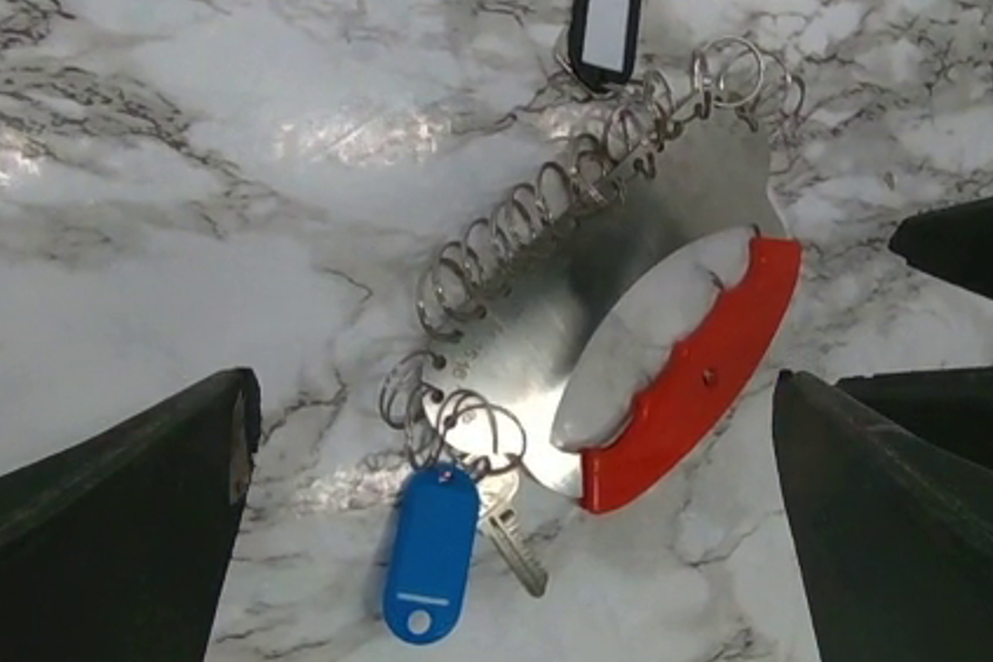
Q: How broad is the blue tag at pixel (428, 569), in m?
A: The blue tag at pixel (428, 569): about 0.022 m.
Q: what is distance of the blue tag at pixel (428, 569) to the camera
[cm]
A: 25.3 cm or so.
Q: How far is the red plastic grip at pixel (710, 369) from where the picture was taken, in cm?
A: Around 30.5 cm.
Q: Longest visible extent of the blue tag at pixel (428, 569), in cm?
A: 4.8 cm end to end.
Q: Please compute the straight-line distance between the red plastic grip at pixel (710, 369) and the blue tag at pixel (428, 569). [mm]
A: 113 mm or so.
